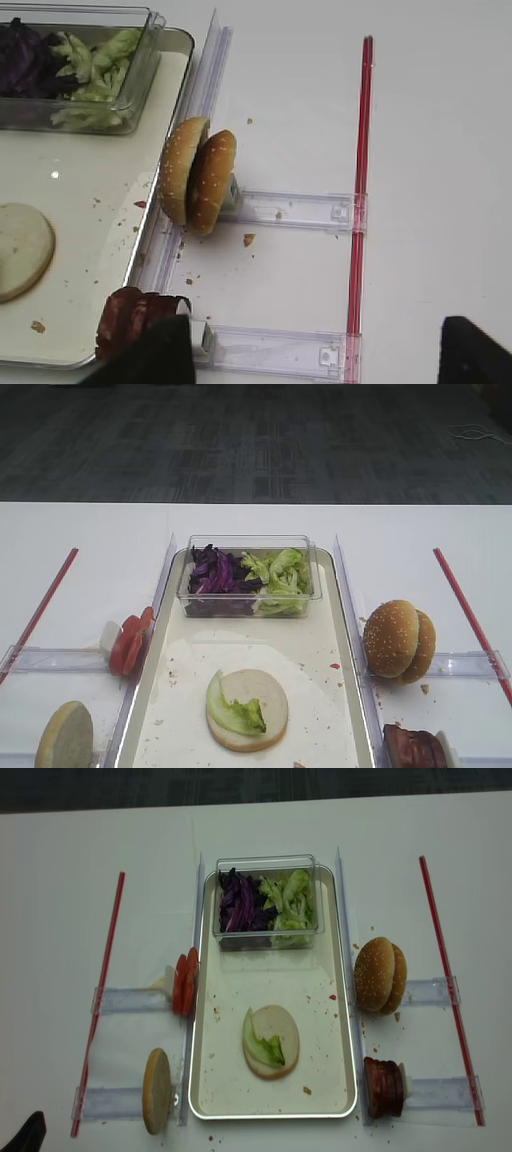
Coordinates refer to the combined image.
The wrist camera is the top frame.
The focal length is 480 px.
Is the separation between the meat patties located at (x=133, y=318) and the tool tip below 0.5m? Yes
